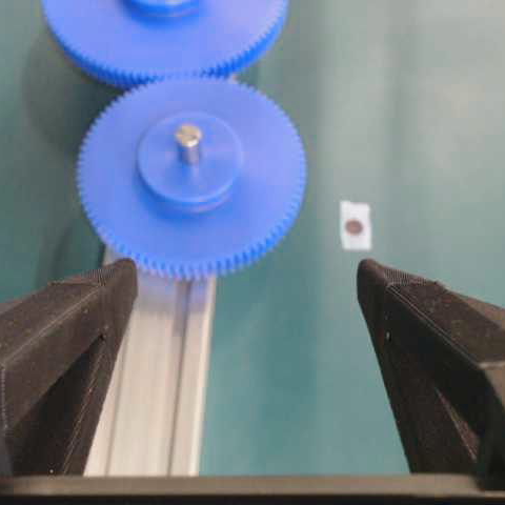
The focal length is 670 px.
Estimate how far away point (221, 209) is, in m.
0.36
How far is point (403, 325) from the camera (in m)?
0.13
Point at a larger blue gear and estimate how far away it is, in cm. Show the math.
Location: (127, 44)
Opposite edges: (60, 44), (271, 44)
Span in pixels = 271 - 60 = 211 px
Actual span ~ 13.0 cm
Depth = focal length * actual span / span in pixels = 670 * 13.0 / 211 = 41.3 cm
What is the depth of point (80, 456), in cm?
12.9
